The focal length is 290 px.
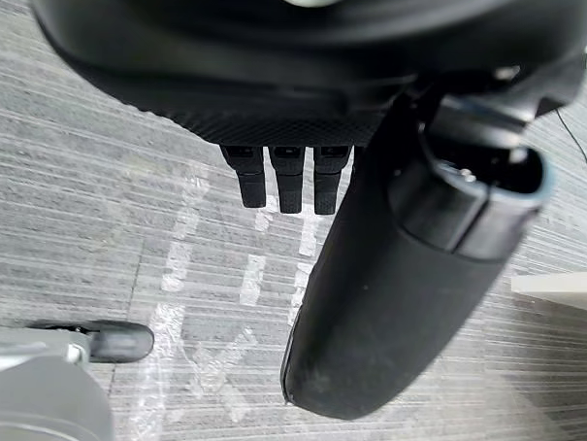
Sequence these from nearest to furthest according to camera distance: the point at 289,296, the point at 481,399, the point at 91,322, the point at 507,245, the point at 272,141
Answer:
the point at 507,245, the point at 272,141, the point at 91,322, the point at 289,296, the point at 481,399

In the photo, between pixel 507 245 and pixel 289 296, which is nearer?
pixel 507 245

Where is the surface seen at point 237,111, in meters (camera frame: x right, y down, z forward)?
(-0.012, -0.023, 0.062)

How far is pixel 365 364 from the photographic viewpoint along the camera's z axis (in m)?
0.07

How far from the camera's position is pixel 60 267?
0.51 metres

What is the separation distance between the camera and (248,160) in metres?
0.13

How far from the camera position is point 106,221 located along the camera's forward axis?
1.812 ft

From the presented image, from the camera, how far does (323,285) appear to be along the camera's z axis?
0.229 feet

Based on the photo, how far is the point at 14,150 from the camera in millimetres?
518

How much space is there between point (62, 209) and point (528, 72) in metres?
0.66

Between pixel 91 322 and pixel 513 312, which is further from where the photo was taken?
pixel 513 312

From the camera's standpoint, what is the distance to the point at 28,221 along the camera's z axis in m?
0.51

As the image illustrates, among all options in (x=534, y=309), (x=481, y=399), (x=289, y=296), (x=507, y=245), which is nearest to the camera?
(x=507, y=245)

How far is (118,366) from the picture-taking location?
1.744 feet

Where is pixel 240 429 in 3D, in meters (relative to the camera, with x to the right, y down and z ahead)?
(-0.110, 0.432, 0.588)

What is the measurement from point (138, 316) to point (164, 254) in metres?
0.12

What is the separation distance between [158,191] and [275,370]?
45.5 cm

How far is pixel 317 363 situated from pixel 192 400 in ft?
2.03

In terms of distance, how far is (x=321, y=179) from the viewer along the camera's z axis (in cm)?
15.3

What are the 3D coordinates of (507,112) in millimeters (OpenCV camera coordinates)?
(36, -18, 47)

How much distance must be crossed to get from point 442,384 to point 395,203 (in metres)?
0.99

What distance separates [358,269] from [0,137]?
0.70 metres

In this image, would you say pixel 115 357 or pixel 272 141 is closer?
pixel 272 141
